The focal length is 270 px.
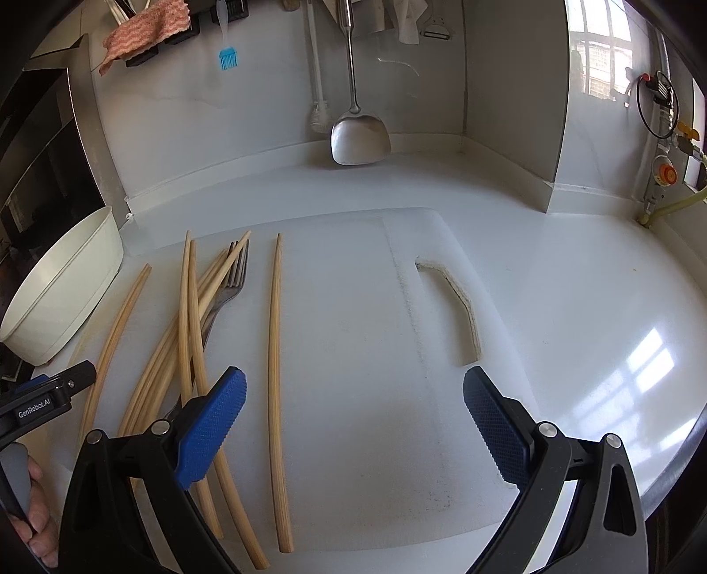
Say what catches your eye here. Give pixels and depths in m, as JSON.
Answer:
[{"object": "cutting board", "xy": [376, 420], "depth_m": 0.125}, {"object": "single chopstick", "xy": [276, 375], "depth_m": 0.142}]

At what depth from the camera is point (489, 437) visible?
79 millimetres

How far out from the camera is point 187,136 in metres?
0.38

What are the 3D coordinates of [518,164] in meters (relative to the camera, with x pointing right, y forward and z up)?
(0.244, 0.314, 0.204)

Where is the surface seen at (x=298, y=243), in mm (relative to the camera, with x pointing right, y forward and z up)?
(-51, 236, 52)

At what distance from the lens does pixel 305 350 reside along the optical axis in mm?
157

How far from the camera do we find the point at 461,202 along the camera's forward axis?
0.977 ft

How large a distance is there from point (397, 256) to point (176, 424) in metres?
0.19

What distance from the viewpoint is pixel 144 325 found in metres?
0.18

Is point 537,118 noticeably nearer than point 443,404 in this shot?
No

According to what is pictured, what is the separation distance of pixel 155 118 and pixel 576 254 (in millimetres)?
709

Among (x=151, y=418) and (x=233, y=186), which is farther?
(x=233, y=186)

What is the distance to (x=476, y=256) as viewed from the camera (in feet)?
0.73

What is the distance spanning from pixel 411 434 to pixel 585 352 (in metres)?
0.14

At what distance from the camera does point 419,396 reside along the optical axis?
13.2 cm

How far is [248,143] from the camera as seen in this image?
0.42 m

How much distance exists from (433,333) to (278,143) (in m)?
0.46

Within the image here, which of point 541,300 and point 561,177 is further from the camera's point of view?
point 561,177
